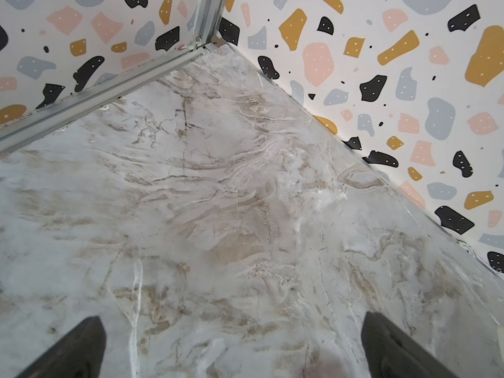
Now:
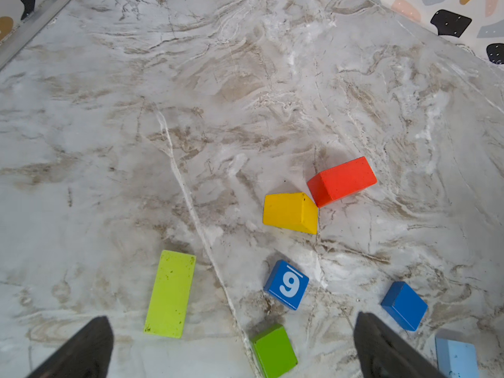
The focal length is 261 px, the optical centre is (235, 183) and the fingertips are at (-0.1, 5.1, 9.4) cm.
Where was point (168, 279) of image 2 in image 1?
out of view
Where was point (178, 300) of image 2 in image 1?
out of view
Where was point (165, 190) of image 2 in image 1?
out of view
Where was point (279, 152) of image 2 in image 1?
[265, 345]
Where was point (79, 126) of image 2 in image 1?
[37, 259]
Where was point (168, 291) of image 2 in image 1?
out of view
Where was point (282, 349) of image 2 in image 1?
out of view
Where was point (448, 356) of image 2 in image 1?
out of view
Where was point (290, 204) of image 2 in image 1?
out of view
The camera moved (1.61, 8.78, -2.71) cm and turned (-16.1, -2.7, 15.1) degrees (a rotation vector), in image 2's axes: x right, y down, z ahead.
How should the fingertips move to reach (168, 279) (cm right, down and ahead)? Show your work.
Match in image 1: out of view, so can't triangulate
Estimated depth ≈ 21.8 cm
Right of the camera ≈ -5.6 cm
Down from the camera ≈ 7.5 cm
From the fingertips = (right, down, depth) - fingertips = (-5.6, 7.5, 21.8) - (-0.1, 5.1, 9.4) = (-5.5, 2.4, 12.4) cm
Is that point where the fingertips would close? no
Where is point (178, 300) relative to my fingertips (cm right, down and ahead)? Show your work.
Match in image 1: out of view, so can't triangulate
Estimated depth ≈ 21.4 cm
Right of the camera ≈ -4.7 cm
Down from the camera ≈ 8.9 cm
From the fingertips = (right, down, depth) - fingertips = (-4.7, 8.9, 21.4) - (-0.1, 5.1, 9.4) = (-4.6, 3.8, 12.0) cm
Is that point where the fingertips would close? no
